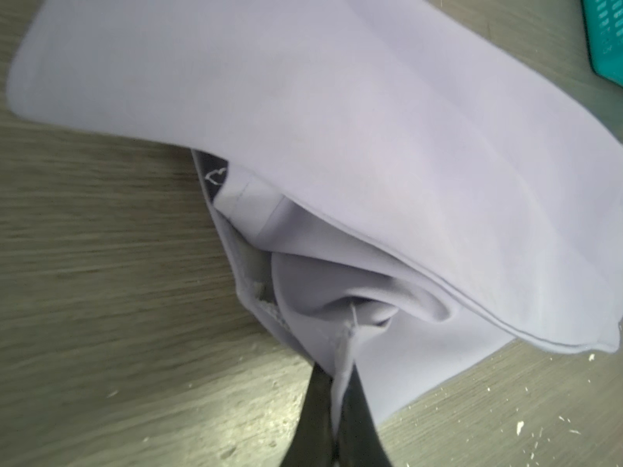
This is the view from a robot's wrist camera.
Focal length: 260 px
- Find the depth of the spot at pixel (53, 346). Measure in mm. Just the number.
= 102
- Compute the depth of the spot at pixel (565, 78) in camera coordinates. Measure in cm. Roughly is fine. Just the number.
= 28
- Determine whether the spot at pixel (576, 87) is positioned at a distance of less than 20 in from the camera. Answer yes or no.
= Yes
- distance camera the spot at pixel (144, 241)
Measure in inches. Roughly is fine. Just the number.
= 4
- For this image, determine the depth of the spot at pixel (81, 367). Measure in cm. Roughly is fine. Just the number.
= 10
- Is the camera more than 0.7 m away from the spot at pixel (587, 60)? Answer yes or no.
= No
